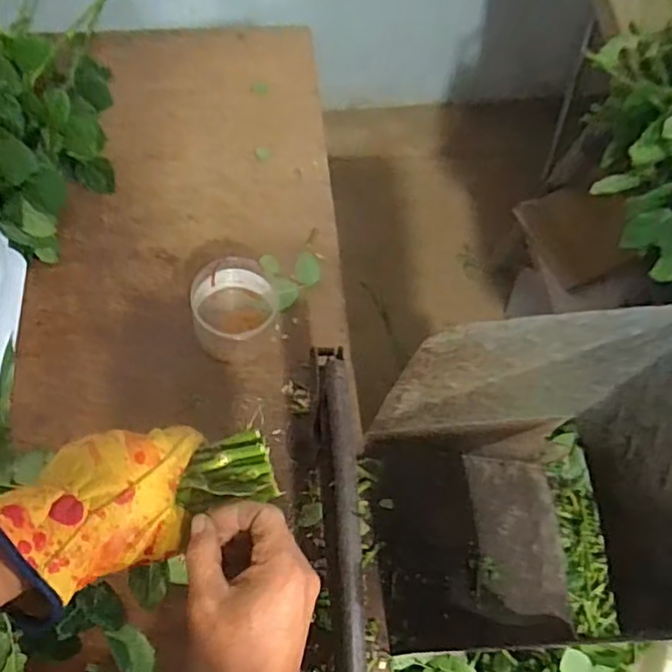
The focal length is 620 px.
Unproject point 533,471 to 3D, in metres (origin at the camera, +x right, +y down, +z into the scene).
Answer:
(0.267, 0.198, 0.892)

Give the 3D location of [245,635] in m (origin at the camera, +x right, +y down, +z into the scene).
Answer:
(-0.052, 0.172, 0.324)

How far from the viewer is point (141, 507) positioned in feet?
1.20

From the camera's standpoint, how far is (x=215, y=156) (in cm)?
86.0

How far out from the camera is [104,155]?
811 mm

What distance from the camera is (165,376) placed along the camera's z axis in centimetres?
71.3

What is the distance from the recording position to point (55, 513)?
13.24 inches

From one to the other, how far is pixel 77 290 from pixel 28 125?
218mm

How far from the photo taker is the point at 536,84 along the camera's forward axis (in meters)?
1.64

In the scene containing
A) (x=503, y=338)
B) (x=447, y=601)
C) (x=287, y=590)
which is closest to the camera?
(x=287, y=590)

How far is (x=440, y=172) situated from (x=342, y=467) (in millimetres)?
1311

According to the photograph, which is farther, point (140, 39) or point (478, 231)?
point (478, 231)

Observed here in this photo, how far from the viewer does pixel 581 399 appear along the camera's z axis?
728mm

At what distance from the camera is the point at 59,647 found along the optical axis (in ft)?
1.42

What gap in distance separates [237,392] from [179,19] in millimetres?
1016

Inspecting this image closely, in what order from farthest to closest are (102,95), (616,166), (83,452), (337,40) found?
1. (337,40)
2. (616,166)
3. (102,95)
4. (83,452)

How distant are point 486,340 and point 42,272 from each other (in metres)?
0.53

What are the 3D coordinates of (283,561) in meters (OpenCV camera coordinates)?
(-0.031, 0.132, 0.342)

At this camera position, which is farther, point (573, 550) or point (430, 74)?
point (430, 74)

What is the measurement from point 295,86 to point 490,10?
799 millimetres

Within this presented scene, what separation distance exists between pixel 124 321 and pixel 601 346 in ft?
1.67

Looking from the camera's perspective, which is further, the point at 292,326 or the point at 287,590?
the point at 292,326

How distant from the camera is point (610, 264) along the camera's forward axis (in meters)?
1.33
